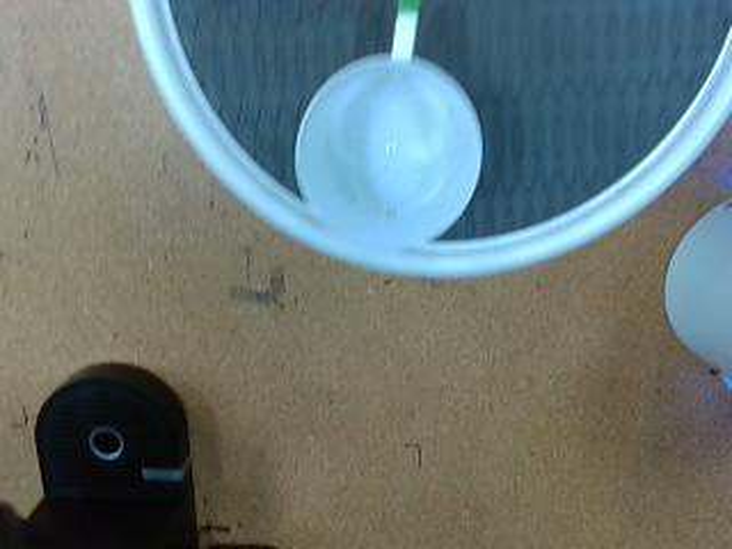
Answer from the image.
Pixel (447, 284) and the cup at pixel (392, 142) differ in depth, and the closer of them is the cup at pixel (392, 142).
Pixel (424, 85) and pixel (35, 293) differ in depth, and the closer of them is pixel (424, 85).
Pixel (602, 131) and pixel (58, 149) differ in depth, and the closer of them is pixel (602, 131).
The range from the camera to pixel (508, 296) is 55.8cm.
The actual distance between pixel (35, 293) and the cup at pixel (392, 142) is close to 37.8cm.
Pixel (424, 85) and pixel (508, 296) sit about 30.3cm from each other.
As far as I can tell, pixel (248, 520) is 62.8cm from the camera.
As the crow flies, pixel (248, 520) to pixel (58, 149) is 35.2cm.
